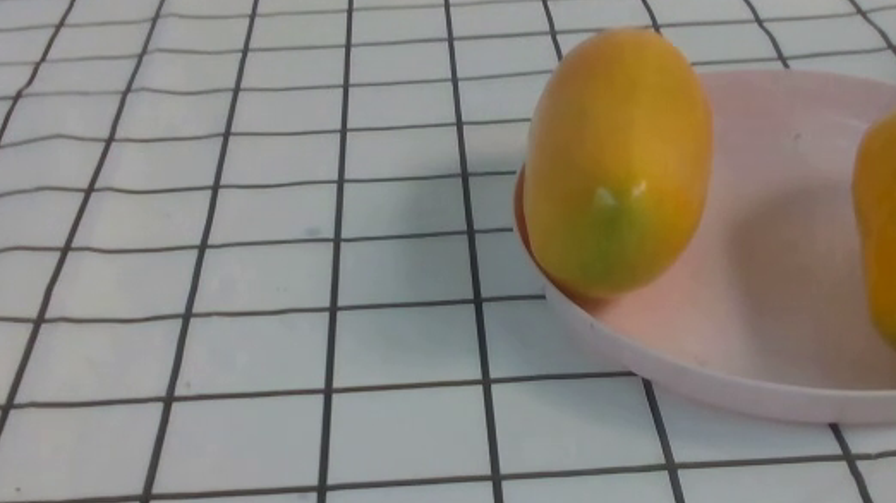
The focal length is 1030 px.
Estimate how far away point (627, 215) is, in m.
0.287
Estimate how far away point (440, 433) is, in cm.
30.0
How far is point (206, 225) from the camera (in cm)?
38.9
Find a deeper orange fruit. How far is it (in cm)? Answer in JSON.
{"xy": [618, 157], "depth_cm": 28.8}
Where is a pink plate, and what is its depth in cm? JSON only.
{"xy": [756, 325], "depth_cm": 32.1}
